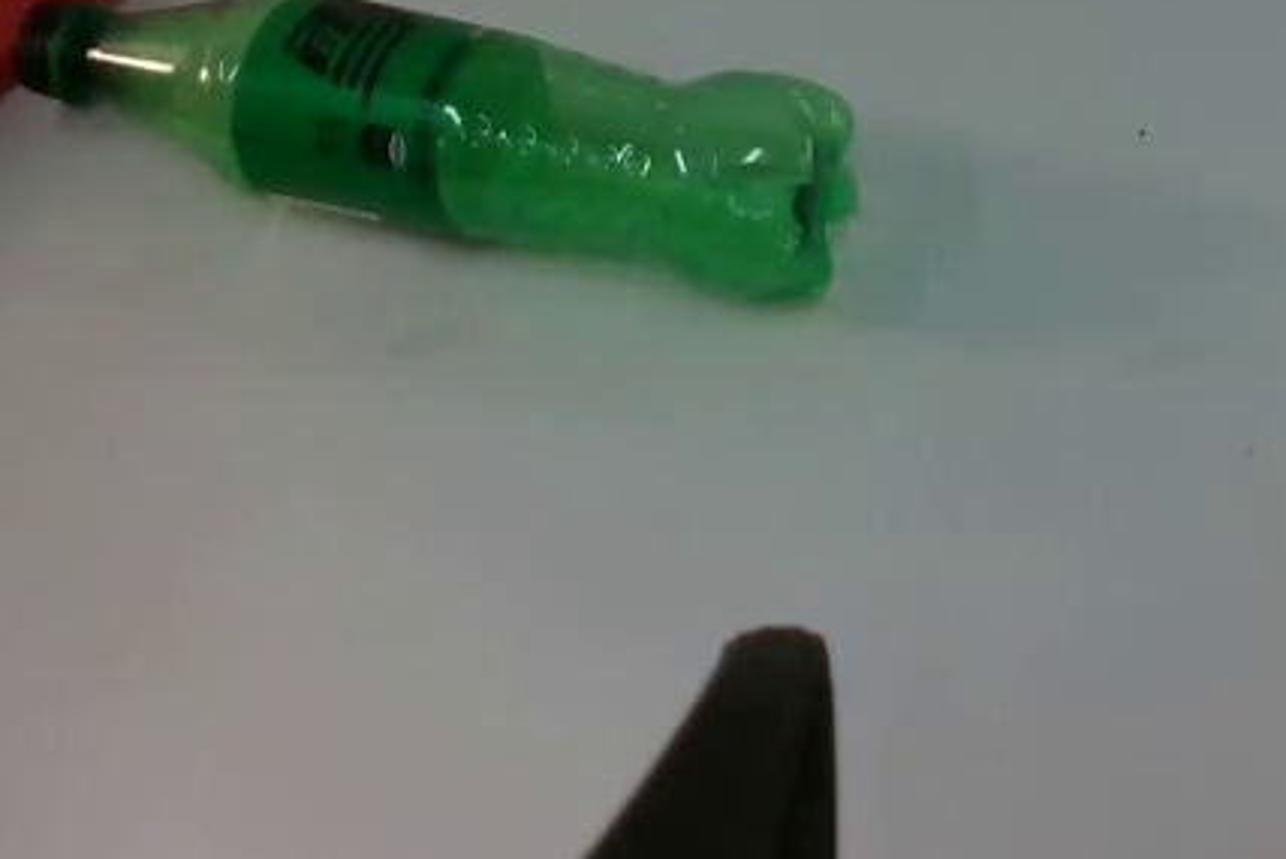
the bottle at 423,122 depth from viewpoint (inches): 18
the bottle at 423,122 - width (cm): 5
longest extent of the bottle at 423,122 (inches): 9
